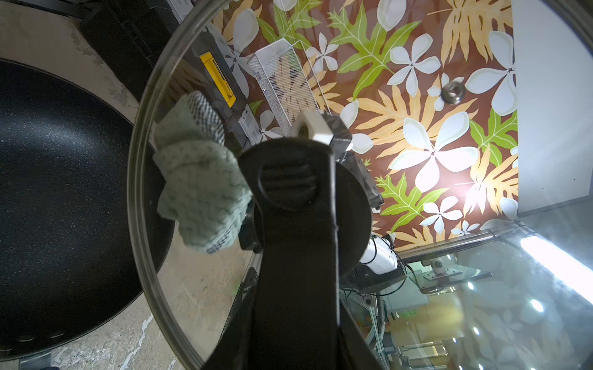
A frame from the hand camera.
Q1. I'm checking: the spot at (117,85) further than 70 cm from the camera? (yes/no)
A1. no

